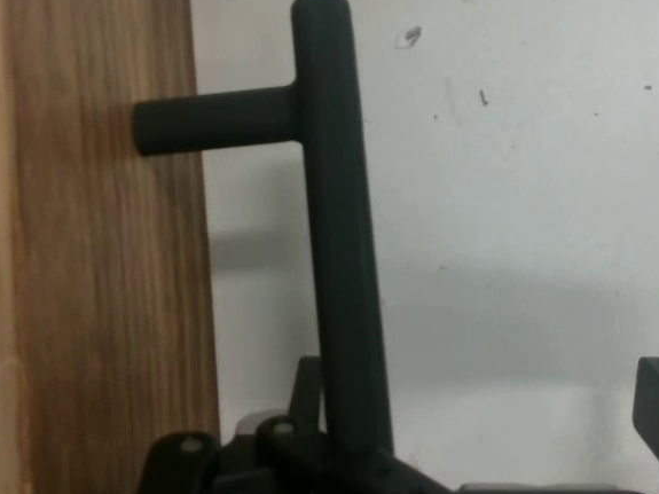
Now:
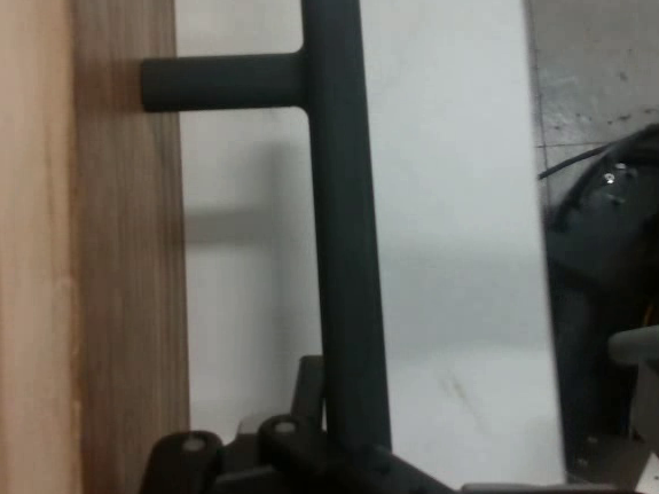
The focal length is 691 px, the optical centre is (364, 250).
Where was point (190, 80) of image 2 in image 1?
moved
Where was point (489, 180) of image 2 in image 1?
out of view
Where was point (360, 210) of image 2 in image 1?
moved
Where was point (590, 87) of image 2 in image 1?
out of view
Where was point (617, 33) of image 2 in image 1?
out of view
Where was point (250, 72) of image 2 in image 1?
moved
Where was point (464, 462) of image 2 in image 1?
out of view
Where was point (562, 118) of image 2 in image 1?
out of view
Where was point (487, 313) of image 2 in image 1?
out of view
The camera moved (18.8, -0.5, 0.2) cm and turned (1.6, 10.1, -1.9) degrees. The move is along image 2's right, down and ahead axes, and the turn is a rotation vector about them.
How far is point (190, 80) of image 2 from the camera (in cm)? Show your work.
In image 1: it moved, so can't triangulate
Estimated depth ≈ 14.2 cm
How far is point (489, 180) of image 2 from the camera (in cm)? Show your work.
In image 1: out of view, so can't triangulate
Estimated depth ≈ 25.6 cm
